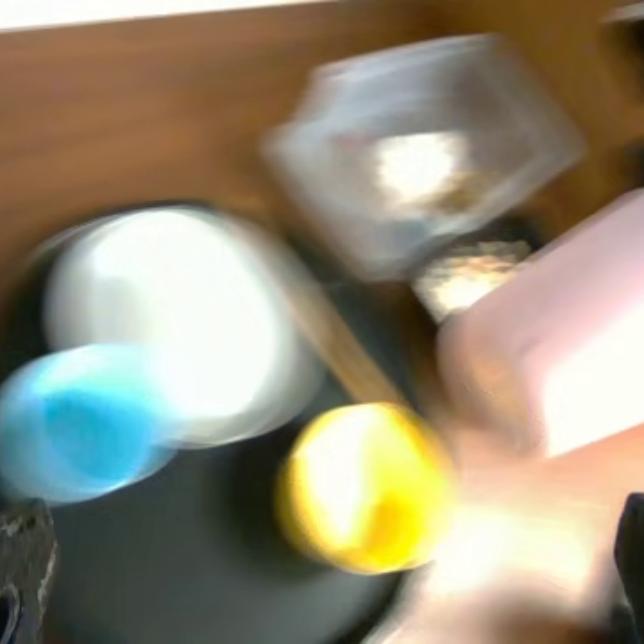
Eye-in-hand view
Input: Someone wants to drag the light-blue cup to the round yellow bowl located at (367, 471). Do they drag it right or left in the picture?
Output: right
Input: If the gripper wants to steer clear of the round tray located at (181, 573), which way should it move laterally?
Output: right
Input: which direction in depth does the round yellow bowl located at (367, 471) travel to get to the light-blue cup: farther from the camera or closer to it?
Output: closer
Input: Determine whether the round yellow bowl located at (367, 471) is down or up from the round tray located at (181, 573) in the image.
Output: up
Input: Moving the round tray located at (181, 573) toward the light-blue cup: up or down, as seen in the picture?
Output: up
